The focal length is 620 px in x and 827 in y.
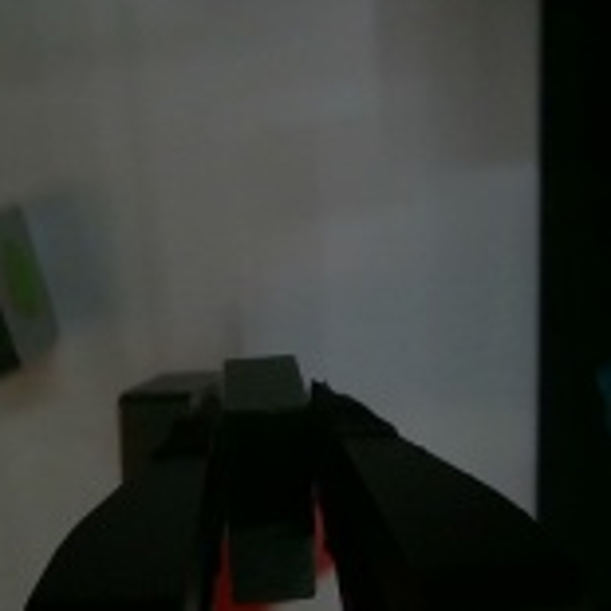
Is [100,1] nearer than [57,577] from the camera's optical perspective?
No

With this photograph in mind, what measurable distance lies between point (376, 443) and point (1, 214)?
0.450 ft

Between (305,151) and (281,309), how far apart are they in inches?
1.58

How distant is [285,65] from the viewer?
199 millimetres

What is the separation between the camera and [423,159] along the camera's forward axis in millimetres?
208

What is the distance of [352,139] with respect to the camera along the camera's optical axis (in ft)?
0.67

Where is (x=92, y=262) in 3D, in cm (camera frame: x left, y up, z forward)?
(7.2, 1.1, 20.4)

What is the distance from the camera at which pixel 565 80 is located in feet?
0.68

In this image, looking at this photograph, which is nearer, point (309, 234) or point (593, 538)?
point (309, 234)

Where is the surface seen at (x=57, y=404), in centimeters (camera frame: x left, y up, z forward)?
(8.9, -2.6, 21.1)

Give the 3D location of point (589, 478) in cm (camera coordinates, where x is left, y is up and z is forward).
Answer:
(-10.2, -4.7, 23.1)

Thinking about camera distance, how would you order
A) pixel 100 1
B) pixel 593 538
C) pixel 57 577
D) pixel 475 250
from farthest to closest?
1. pixel 593 538
2. pixel 475 250
3. pixel 100 1
4. pixel 57 577

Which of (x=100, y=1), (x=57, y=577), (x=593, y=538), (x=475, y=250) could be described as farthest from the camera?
(x=593, y=538)

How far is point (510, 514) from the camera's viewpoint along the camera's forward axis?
88 millimetres

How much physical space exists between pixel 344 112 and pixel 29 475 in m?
0.15

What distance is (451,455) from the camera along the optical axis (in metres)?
0.23

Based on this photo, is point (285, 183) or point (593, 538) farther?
point (593, 538)

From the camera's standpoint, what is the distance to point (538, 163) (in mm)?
211

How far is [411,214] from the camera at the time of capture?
21.1 cm

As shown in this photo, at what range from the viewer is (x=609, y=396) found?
8.92 inches

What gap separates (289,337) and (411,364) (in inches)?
1.70

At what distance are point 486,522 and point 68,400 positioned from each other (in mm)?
166

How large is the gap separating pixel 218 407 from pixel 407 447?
1.67 inches
